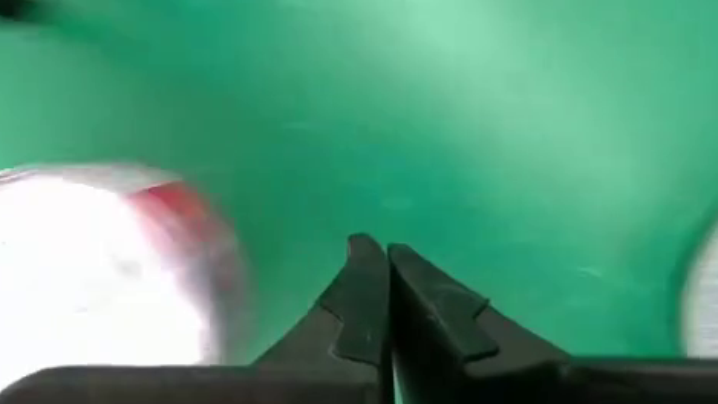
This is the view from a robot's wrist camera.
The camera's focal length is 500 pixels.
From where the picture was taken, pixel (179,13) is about 140 millimeters away.
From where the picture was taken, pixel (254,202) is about 147 millimeters away.
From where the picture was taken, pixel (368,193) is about 144 millimeters away.
